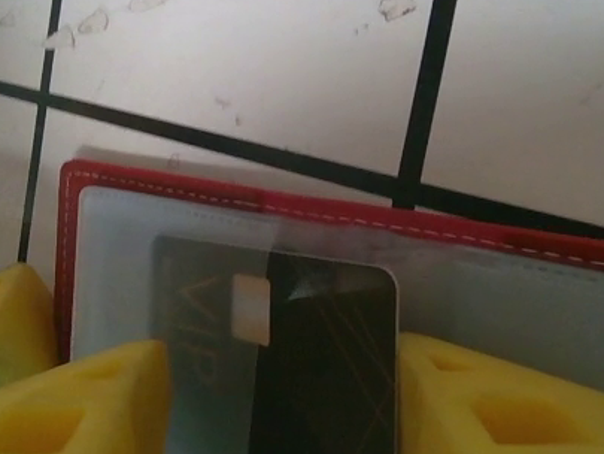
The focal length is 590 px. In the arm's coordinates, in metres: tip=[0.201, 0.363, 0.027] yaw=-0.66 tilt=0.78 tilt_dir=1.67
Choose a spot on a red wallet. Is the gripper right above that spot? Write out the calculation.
Red wallet: at (233, 187)
Going straight down, the gripper lands at: (300, 356)
Error right in the picture ≈ -0.018 m
Error up in the picture ≈ 0.029 m
Picture right, in the arm's axes = (cos(yaw), sin(yaw)) = (cos(-0.66), sin(-0.66)) = (0.790, -0.613)
Picture up, in the arm's axes = (-sin(yaw), cos(yaw)) = (0.613, 0.790)
Move = error right · picture right + error up · picture up = -0.018 · (0.790, -0.613) + 0.029 · (0.613, 0.790) = (0.004, 0.034) m
Goal = tip + move = (0.201, 0.363) + (0.004, 0.034) = (0.205, 0.397) m
Distance to move = √(0.004² + 0.034²) = 0.034 m
Lined up (within 0.02 m)? 0.034 ≥ 0.02, so no
